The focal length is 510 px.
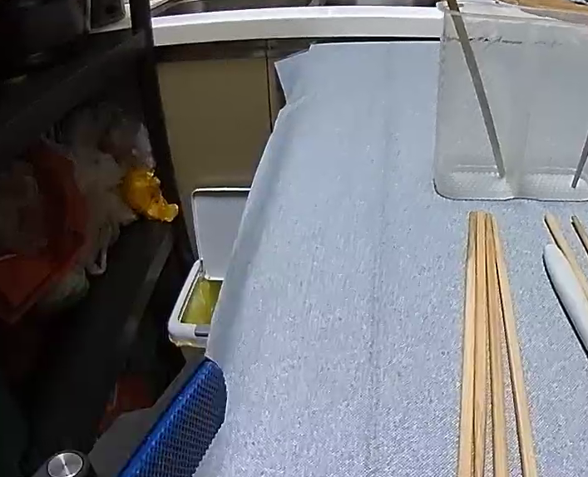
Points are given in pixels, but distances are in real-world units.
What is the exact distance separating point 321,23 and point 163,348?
664 millimetres

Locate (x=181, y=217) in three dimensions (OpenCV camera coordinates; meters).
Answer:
(-0.234, -0.041, 1.043)

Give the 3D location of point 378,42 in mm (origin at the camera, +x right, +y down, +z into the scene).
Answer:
(130, -327, 805)

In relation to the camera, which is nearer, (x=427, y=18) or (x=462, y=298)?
(x=462, y=298)

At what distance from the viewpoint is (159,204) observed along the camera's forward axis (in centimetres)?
99.9

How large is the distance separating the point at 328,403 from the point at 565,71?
0.942ft

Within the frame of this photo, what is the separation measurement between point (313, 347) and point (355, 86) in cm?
44.3

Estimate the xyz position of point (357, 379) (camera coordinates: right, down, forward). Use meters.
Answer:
(0.031, 0.074, 0.261)

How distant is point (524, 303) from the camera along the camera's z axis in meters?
0.29

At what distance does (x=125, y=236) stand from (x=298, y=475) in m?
0.84

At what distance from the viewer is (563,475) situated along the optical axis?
0.638 ft

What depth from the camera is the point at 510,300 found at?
0.29m

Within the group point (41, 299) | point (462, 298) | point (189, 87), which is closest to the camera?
point (462, 298)

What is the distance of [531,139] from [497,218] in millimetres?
69

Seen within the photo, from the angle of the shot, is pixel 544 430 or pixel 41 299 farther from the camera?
pixel 41 299

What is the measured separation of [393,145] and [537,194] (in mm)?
155

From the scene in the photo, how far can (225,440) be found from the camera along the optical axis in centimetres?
23.8

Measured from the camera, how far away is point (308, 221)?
1.279 feet

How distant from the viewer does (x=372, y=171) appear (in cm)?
44.7

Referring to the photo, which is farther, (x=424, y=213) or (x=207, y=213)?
(x=207, y=213)

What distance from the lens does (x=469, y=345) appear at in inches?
10.62

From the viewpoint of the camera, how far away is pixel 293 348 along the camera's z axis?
0.937 ft

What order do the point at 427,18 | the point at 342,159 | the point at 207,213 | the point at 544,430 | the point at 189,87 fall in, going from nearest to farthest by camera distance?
the point at 544,430, the point at 342,159, the point at 427,18, the point at 189,87, the point at 207,213
